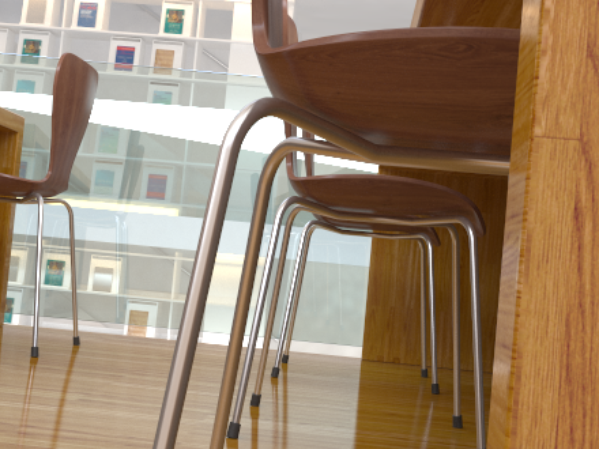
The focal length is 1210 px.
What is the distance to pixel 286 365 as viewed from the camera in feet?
10.1

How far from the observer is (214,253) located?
70cm

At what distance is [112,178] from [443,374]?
1.11 meters

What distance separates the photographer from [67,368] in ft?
8.19

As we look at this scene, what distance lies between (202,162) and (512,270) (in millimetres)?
3186

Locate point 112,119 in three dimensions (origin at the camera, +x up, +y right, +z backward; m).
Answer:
(0.31, -0.56, -3.55)

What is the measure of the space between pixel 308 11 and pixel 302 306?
6.75m

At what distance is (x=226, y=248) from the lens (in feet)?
11.7

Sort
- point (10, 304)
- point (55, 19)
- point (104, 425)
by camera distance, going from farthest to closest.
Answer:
point (55, 19)
point (10, 304)
point (104, 425)

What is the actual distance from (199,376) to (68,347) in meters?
0.51

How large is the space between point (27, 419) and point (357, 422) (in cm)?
61

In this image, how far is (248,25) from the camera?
9448 mm

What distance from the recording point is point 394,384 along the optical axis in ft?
9.37

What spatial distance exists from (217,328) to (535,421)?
3.19 meters

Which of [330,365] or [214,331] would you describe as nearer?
[330,365]

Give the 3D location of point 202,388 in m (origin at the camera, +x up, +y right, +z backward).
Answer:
(-0.32, -0.19, -2.37)

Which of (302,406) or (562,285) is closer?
(562,285)

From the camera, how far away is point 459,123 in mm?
754

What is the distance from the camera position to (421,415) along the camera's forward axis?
7.50ft

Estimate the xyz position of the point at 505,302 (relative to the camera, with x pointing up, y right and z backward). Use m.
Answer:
(-0.03, 0.07, -0.40)

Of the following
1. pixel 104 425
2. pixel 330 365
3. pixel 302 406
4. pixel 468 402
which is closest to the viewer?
pixel 104 425

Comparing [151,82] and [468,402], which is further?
[151,82]

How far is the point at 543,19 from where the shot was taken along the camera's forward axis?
38 cm
